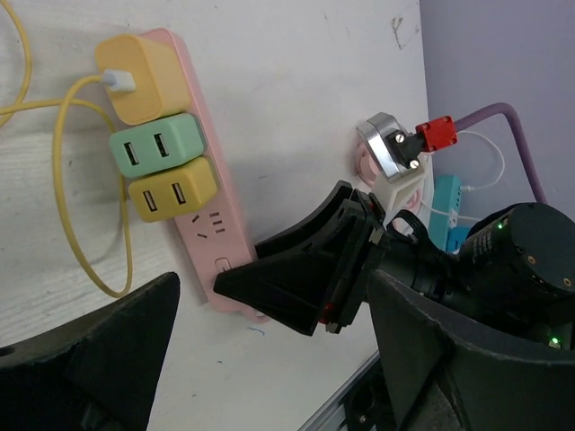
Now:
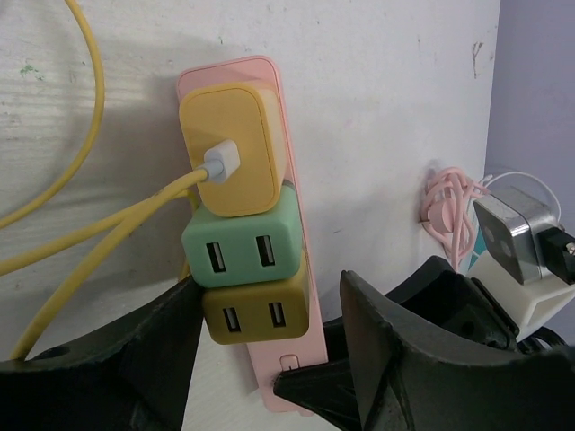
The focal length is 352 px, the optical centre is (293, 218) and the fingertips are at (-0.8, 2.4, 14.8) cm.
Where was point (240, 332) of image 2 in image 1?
[157, 210]
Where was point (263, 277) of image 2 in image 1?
[164, 166]
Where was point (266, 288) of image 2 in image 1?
[168, 174]
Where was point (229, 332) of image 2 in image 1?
[150, 211]
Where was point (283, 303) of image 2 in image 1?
[180, 183]
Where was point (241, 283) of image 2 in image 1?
[151, 172]
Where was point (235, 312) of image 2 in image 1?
[151, 194]
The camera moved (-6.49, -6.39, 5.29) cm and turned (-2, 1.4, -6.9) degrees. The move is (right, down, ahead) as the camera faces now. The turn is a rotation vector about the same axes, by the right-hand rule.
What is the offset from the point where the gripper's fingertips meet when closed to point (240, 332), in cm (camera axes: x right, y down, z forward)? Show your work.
Same point in image 1: (157, 210)
Lens distortion: small
With the camera's turn undone = (157, 210) rotated by (2, -1.4, 6.9) degrees = (149, 181)
Shift in y = 181 - 332 = -151 px
Pixels from centre = 181 - 218 = -37 px
Depth = (focal length * move down - pixels from centre * move ahead) / shift = (352 * (-6.39) - (-37) * 5.29) / (-151) = (-2249.28 - (-195.73)) / (-151) = -2053.55 / (-151) = 13.6 cm
Right of the camera = (x - centre x) * depth / focal length = (240 - 293) * 13.6 / 352 = -2.0 cm
Down from the camera = (y - centre y) * depth / focal length = (332 - 218) * 13.6 / 352 = 4.4 cm
From the fingertips = (right, down, depth) - fingertips = (-2.0, 4.4, 13.6) - (-0.8, 2.4, 14.8) = (-1.2, 2.0, -1.2) cm
Is that point where the fingertips would close? yes
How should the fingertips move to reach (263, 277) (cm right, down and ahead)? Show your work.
Same point in image 1: (164, 166)
Lens distortion: small
With the camera's turn undone = (164, 166) rotated by (2, -1.4, 6.9) degrees = (161, 137)
Shift in y = 137 - 277 = -140 px
Pixels from centre = 137 - 218 = -81 px
Depth = (focal length * move down - pixels from centre * move ahead) / shift = (352 * (-6.39) - (-81) * 5.29) / (-140) = (-2249.28 - (-428.49)) / (-140) = -1820.79 / (-140) = 13.0 cm
Right of the camera = (x - centre x) * depth / focal length = (263 - 293) * 13.0 / 352 = -1.1 cm
Down from the camera = (y - centre y) * depth / focal length = (277 - 218) * 13.0 / 352 = 2.2 cm
From the fingertips = (right, down, depth) - fingertips = (-1.1, 2.2, 13.0) - (-0.8, 2.4, 14.8) = (-0.3, -0.2, -1.8) cm
Is that point where the fingertips would close? maybe
